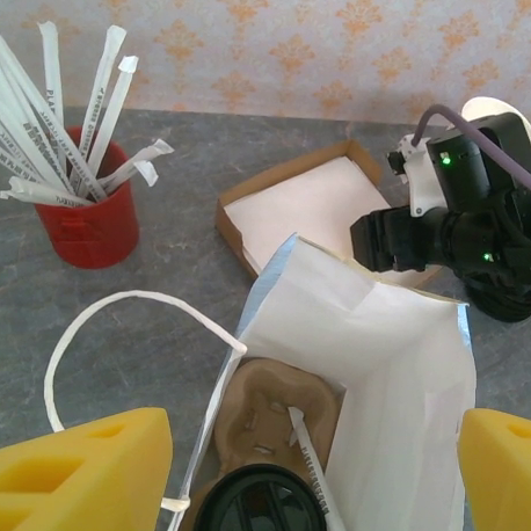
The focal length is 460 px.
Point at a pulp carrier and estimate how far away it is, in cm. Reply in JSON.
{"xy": [269, 405], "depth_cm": 46.1}
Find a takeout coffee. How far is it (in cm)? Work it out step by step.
Position in the image: (254, 510)
Edges: (203, 500), (317, 500)
Apparent span = 317 - 203 = 114 px
True span ~ 7.5 cm
Depth = focal length * true span / apparent span = 460 * 7.5 / 114 = 30.3 cm
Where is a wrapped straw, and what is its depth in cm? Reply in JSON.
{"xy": [305, 450], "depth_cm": 43.2}
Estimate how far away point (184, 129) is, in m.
0.620
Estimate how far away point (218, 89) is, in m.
0.626
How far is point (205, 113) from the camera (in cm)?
64.5
